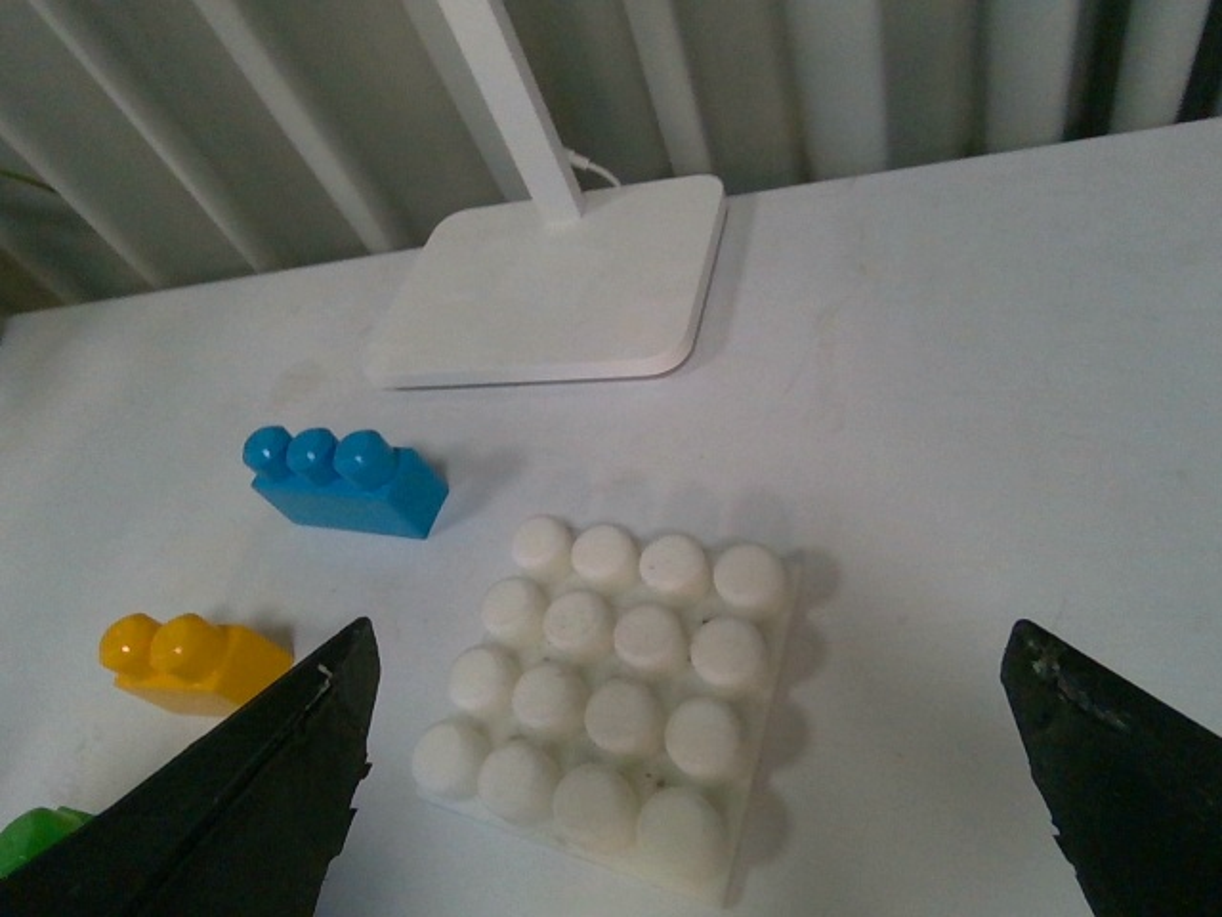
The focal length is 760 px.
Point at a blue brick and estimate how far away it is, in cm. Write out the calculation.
Location: (358, 482)
Edges: (249, 466), (448, 491)
Size in pixels = sqrt((448 - 249)**2 + (491 - 466)**2) = 201 px
Physical size ~ 9.8 cm
Distance from the camera = focal length * physical size / size in pixels = 760 * 9.8 / 201 = 37.1 cm
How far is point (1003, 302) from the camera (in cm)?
35.6
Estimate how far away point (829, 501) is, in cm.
32.2
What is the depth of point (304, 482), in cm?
37.5
